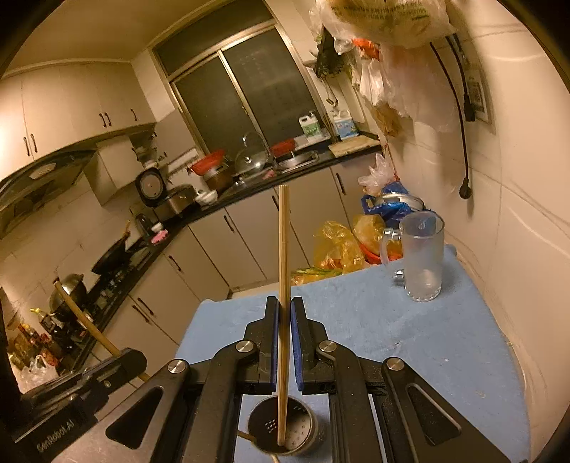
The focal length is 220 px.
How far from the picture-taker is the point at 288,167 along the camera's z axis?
4.529 feet

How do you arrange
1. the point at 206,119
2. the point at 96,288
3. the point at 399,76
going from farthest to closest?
the point at 206,119, the point at 96,288, the point at 399,76

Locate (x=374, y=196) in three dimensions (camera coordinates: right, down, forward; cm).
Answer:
(45.7, -24.3, 98.7)

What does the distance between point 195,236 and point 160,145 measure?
3.358 feet

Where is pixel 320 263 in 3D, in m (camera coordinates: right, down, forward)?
(0.160, 0.070, 0.882)

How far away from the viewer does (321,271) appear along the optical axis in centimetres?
85.7

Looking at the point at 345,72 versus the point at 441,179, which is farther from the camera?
the point at 345,72

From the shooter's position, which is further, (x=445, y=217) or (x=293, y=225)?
(x=293, y=225)

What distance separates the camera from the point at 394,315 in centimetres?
35.2

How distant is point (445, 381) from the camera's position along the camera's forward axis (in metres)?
0.207

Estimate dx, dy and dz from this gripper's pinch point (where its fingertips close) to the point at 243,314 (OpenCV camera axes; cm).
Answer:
(-9.6, 13.5, 39.5)

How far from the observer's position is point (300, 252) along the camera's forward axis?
158.1 centimetres

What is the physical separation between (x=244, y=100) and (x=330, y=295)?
1.781 m

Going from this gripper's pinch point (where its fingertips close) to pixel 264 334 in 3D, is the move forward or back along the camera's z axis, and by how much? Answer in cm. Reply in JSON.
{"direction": "back", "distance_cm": 3.8}

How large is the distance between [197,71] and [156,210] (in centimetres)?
131.8

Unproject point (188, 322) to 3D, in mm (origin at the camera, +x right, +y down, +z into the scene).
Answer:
(-600, 495, 1278)

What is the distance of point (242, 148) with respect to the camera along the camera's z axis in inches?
71.03

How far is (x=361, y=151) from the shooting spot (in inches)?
44.39

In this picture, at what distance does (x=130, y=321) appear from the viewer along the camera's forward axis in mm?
873

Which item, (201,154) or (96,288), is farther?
(201,154)

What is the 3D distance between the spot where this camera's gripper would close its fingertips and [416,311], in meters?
0.332

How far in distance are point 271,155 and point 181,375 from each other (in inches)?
69.22

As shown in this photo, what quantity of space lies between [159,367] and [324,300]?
1043 mm

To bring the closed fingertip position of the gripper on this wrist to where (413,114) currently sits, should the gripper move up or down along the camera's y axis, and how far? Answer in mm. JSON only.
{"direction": "up", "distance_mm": 337}

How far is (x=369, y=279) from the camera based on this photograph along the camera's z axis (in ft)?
1.482

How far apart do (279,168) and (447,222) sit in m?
1.135

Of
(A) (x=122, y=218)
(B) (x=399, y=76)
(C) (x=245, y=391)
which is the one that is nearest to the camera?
(C) (x=245, y=391)
